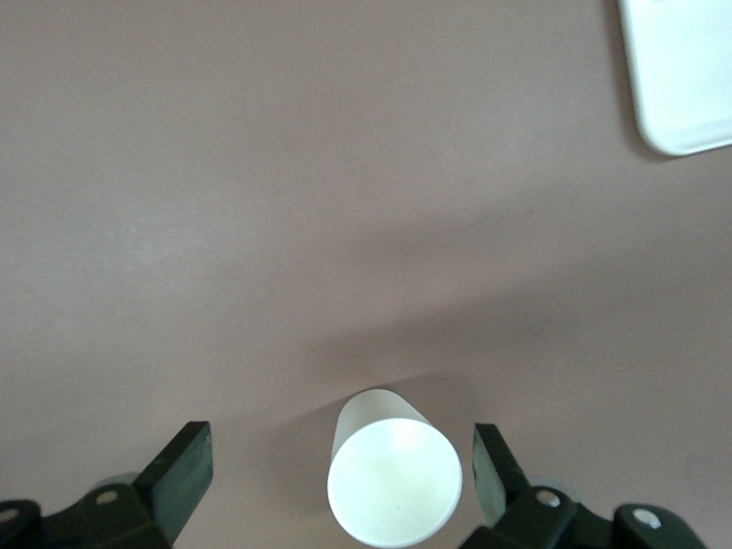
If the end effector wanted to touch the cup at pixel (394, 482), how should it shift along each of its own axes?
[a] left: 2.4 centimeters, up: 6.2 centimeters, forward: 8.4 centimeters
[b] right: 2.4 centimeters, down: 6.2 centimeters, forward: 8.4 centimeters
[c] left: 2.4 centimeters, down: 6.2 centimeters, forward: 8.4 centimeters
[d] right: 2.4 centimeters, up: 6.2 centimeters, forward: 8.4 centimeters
b
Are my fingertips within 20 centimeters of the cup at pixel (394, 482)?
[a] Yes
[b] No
a
